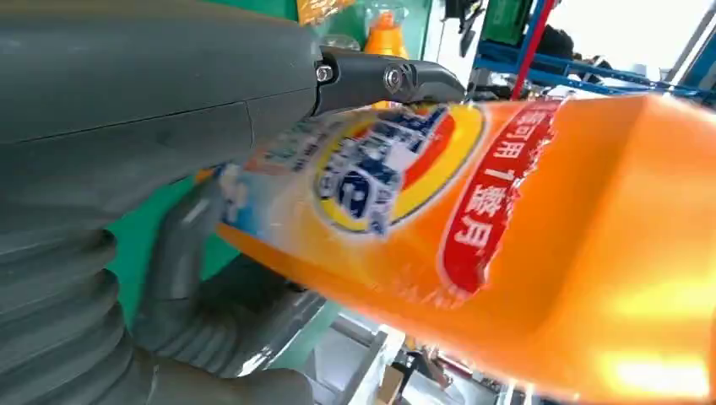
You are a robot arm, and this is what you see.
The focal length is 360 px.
Question: How far off is the spot at pixel [123, 230] from whoever took this picture?
Answer: About 0.312 metres.

Question: Tell me if the spot at pixel [126, 278] is beyond 0.6 metres from the camera.
Answer: No.

Question: The spot at pixel [126, 278] is how far from the spot at pixel [123, 230]?
Answer: About 0.049 metres.

